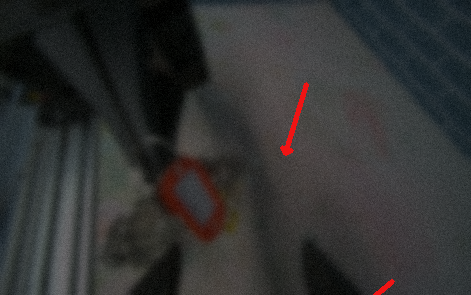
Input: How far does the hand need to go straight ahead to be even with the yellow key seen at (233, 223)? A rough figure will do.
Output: 11 centimetres.
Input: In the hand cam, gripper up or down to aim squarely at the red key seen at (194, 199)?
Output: Up.
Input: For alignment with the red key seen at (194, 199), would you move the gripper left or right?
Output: Left.
